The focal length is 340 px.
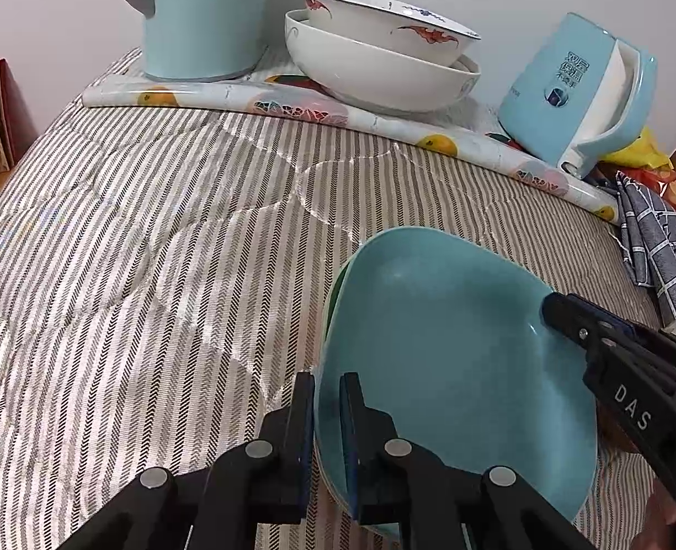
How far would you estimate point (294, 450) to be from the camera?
7.5cm

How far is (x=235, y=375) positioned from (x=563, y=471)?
0.571 feet

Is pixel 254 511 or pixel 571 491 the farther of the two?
pixel 571 491

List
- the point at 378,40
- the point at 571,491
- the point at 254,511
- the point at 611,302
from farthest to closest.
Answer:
the point at 611,302 → the point at 378,40 → the point at 571,491 → the point at 254,511

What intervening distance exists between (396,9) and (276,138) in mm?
250

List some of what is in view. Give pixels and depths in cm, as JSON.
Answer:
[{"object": "fruit-print mat", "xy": [275, 104], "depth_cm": 24.8}, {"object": "teal plate", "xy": [447, 355], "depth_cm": 15.5}, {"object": "blue kettle", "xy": [579, 90], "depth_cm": 25.9}, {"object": "striped quilt", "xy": [137, 255], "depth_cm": 17.0}]

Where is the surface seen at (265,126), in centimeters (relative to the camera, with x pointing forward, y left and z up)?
(25.2, 5.7, 12.1)

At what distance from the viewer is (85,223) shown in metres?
0.171

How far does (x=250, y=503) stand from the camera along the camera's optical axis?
5.8cm

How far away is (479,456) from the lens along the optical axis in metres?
0.137

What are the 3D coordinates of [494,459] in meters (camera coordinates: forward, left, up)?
(0.138, -0.079, -0.090)

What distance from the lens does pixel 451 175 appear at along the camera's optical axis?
275 mm

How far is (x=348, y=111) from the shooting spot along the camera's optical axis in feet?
0.846

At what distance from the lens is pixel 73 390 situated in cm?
12.1

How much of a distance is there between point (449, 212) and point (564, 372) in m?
0.144

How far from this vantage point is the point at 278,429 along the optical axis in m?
0.083

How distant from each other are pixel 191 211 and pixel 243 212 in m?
0.033

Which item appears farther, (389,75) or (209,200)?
(389,75)
